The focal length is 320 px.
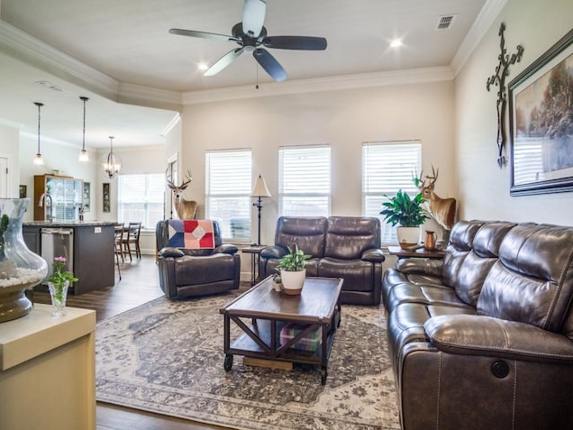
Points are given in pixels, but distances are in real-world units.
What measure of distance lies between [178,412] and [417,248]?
316 cm

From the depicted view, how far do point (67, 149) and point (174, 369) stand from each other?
809cm

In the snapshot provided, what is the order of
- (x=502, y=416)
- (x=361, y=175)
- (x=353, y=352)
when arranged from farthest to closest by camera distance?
(x=361, y=175), (x=353, y=352), (x=502, y=416)

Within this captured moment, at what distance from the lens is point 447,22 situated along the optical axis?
3.44 meters

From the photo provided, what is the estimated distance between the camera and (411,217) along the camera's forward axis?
4.06 m

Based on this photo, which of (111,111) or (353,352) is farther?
(111,111)

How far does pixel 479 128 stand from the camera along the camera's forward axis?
3.56 metres

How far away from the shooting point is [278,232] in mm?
4801

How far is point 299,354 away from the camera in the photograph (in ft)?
7.35

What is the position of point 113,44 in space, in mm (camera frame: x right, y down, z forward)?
(-2069, -2042, 3869)

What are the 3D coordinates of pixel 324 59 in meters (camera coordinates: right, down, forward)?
(0.51, -2.07, 4.27)

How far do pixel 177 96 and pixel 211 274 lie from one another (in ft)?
10.7

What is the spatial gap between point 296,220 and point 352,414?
3137 millimetres

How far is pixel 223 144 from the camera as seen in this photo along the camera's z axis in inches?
215

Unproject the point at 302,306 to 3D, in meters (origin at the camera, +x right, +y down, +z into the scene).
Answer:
(0.11, 0.66, 2.32)

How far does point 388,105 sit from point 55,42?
4363 millimetres

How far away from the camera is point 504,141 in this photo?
9.56 ft

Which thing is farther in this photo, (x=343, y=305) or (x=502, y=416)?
(x=343, y=305)

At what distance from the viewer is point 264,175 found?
5262 millimetres

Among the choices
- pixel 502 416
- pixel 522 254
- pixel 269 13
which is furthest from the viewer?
pixel 269 13

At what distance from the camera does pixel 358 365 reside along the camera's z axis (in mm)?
2366

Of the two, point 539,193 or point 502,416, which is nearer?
point 502,416

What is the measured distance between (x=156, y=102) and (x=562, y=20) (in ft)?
17.3
